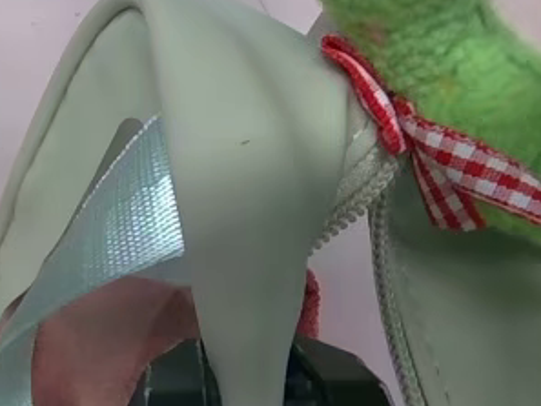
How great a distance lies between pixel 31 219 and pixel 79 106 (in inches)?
1.45

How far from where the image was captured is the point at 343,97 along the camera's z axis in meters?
0.103

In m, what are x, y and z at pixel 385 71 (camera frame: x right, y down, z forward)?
(0.016, -0.018, 0.107)

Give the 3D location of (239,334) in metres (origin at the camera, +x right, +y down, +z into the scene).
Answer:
(-0.003, 0.014, 0.076)

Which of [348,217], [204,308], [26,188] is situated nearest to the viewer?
[204,308]

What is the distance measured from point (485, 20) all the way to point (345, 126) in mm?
29

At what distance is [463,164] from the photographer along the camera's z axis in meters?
0.111

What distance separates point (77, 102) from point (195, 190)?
0.097 meters

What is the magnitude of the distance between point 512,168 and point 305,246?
0.040 metres

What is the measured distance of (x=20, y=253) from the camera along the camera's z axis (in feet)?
0.617

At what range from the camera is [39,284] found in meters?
0.111

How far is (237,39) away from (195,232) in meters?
0.036

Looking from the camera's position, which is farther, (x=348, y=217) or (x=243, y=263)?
(x=348, y=217)

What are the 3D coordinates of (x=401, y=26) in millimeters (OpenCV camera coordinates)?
(18, -25, 107)

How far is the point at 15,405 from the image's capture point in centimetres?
11.5

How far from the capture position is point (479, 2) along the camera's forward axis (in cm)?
10.9

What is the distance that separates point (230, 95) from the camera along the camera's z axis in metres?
0.095

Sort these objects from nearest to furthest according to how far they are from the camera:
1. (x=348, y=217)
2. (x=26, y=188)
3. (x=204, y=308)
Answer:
1. (x=204, y=308)
2. (x=348, y=217)
3. (x=26, y=188)

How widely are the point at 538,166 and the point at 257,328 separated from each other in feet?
0.189

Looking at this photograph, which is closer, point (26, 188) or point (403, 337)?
point (403, 337)

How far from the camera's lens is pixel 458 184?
0.112 m

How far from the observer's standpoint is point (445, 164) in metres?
0.110
